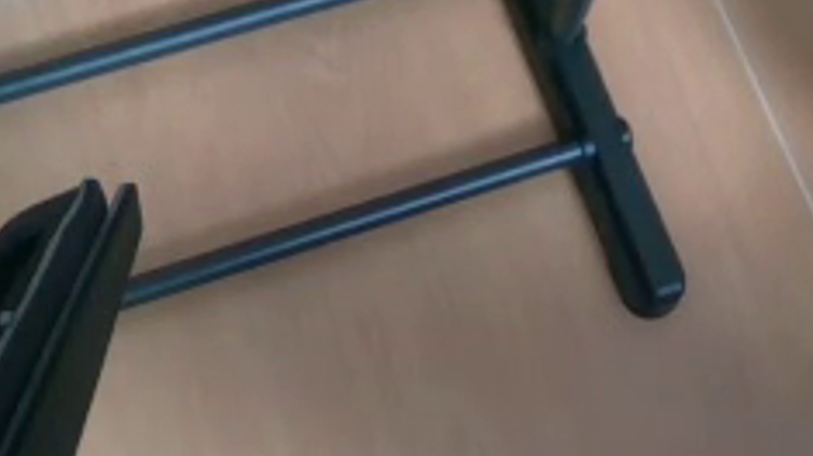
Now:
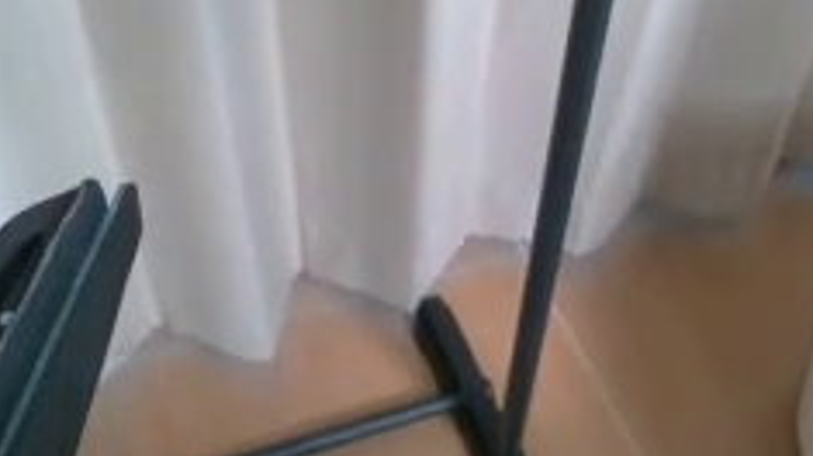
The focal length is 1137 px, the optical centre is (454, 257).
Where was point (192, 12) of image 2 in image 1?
out of view
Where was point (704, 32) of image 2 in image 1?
out of view
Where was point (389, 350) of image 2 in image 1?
out of view
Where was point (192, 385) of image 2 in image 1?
out of view
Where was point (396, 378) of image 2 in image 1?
out of view
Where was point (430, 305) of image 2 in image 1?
out of view
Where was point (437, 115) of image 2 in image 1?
out of view
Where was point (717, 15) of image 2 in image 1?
out of view
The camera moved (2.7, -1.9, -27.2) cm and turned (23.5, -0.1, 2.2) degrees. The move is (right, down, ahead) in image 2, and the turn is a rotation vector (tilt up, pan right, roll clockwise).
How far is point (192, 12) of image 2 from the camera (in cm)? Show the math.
In image 1: out of view, so can't triangulate
Depth ≈ 77.2 cm
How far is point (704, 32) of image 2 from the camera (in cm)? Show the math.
In image 1: out of view, so can't triangulate
Depth ≈ 110.1 cm
